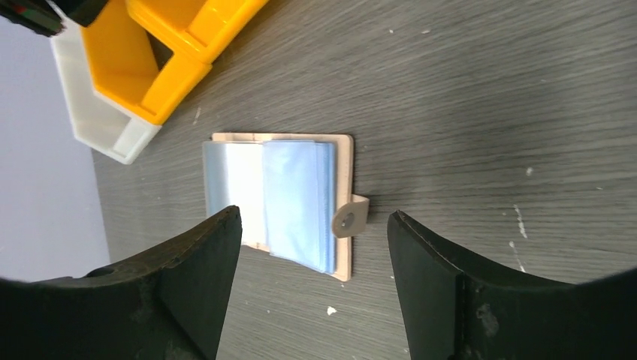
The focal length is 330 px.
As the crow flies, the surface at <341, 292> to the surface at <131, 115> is 28cm.
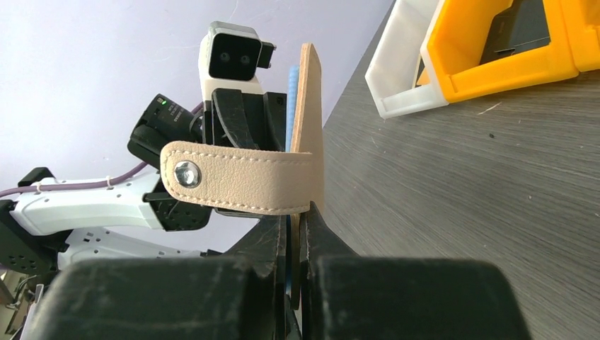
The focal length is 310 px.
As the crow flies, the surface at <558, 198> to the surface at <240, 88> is 27cm.
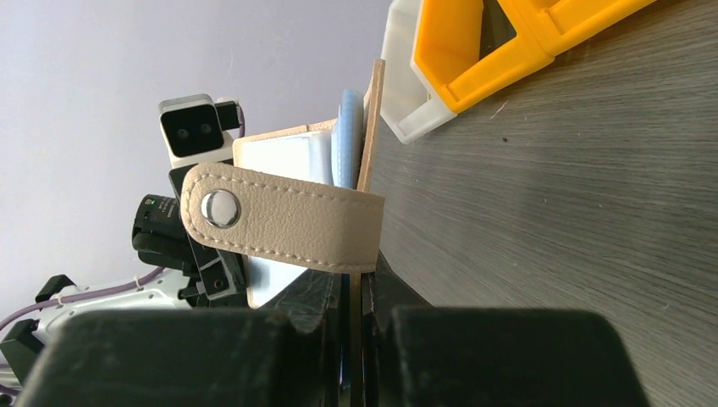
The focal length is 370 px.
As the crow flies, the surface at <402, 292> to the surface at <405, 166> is 44cm.
